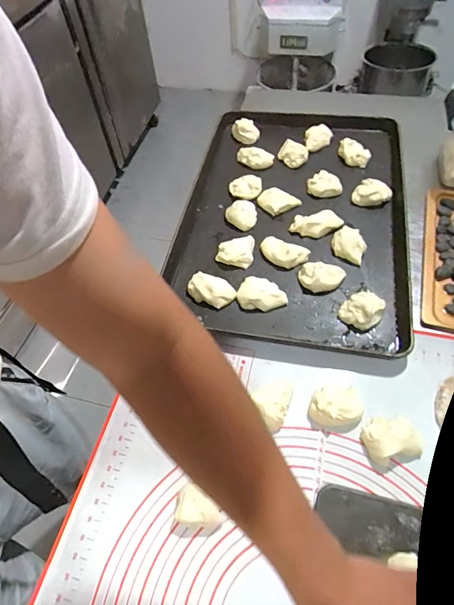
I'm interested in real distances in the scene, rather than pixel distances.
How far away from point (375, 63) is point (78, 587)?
8.580 ft

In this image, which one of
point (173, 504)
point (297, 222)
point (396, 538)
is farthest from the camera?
point (297, 222)

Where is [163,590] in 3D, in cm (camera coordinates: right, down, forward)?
(-7.2, 32.6, 45.9)

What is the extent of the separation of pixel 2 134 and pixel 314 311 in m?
0.55

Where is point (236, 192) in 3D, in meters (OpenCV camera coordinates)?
(0.020, -0.228, 0.841)

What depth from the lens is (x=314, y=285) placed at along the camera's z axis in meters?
0.68

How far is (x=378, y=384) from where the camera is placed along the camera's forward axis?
58.1 cm

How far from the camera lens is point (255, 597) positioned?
448 millimetres

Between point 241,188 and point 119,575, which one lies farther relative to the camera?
point 241,188

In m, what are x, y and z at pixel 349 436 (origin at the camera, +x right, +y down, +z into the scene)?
(0.165, 0.180, 0.546)

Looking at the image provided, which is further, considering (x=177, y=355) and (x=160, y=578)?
(x=160, y=578)

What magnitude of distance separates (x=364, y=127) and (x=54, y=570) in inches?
40.00

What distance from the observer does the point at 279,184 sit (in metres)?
0.82

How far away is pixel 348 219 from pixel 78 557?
69.4cm

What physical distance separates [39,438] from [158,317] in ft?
1.39

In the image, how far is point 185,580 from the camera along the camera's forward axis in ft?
1.52

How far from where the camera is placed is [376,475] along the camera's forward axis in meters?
0.51

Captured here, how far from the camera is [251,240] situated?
73.9 cm

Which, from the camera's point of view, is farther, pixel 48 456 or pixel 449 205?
pixel 449 205

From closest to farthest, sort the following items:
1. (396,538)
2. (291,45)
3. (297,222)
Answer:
(396,538) → (297,222) → (291,45)

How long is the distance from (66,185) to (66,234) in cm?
2.4

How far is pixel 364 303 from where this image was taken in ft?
2.07

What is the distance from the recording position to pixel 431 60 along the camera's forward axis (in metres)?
2.27
